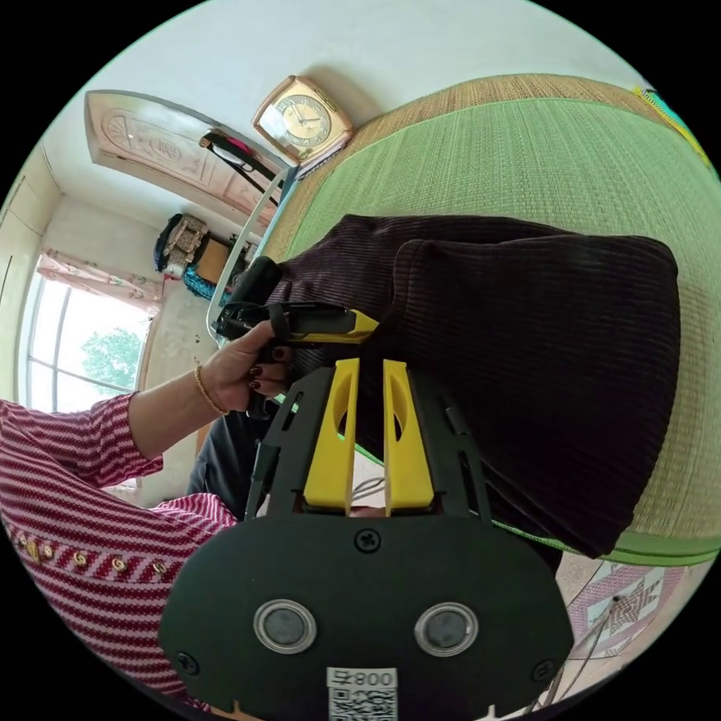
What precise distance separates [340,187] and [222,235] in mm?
2496

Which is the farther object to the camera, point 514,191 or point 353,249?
point 353,249

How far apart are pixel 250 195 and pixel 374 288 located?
2099 millimetres

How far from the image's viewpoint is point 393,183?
0.43 m

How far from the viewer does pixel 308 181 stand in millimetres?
900

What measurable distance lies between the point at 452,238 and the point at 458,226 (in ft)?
0.07

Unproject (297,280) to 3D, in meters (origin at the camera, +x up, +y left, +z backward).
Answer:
(0.200, 0.157, -0.534)

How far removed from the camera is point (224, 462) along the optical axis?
0.46m

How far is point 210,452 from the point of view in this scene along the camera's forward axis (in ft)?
1.58

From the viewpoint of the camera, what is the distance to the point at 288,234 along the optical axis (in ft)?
2.59

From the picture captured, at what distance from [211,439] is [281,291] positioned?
16.92 inches

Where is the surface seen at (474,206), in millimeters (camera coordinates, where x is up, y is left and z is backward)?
(245, -175, -279)

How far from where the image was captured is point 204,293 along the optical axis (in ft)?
8.42

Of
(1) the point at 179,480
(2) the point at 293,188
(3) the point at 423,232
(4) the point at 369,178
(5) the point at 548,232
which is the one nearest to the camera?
(5) the point at 548,232

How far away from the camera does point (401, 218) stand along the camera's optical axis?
337 mm

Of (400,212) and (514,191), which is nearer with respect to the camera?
(514,191)

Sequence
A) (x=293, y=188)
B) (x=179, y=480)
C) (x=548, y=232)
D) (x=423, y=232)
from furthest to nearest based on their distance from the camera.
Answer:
(x=179, y=480), (x=293, y=188), (x=423, y=232), (x=548, y=232)

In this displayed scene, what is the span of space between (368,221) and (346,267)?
0.11 meters

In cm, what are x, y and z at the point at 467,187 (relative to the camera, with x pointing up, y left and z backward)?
(30.1, -18.0, -29.5)

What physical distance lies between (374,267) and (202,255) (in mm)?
2799

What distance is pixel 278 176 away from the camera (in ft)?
3.40

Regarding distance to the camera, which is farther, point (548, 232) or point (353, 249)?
point (353, 249)

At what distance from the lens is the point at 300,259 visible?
0.54 metres
